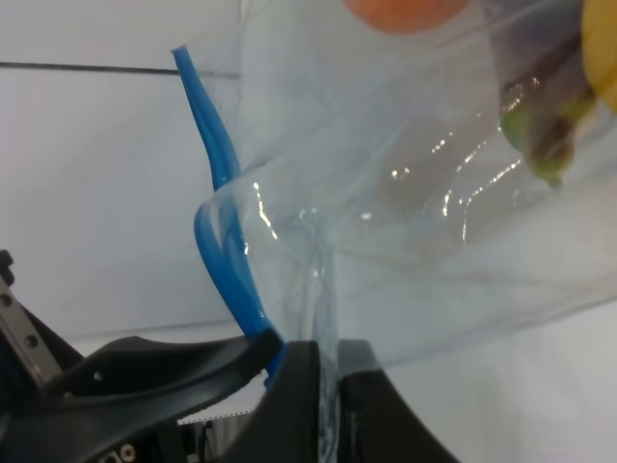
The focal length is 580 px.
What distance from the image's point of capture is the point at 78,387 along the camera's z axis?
9.8cm

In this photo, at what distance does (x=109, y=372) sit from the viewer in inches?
4.25

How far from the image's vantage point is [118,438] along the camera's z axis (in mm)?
113

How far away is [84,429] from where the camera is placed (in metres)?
0.099

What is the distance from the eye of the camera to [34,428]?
0.086m

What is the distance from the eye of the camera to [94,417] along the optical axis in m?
0.102

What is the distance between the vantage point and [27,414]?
0.294 feet

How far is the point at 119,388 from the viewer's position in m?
0.114

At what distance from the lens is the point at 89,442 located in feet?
0.330
